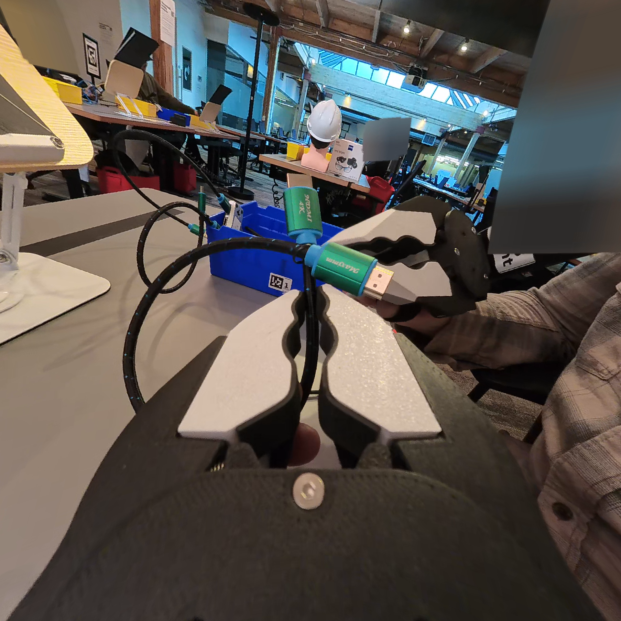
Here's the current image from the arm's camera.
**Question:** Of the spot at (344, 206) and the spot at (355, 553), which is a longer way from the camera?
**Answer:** spot at (344, 206)

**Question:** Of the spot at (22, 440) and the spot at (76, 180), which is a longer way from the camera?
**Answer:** spot at (76, 180)

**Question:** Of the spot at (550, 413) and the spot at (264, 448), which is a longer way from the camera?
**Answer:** spot at (550, 413)

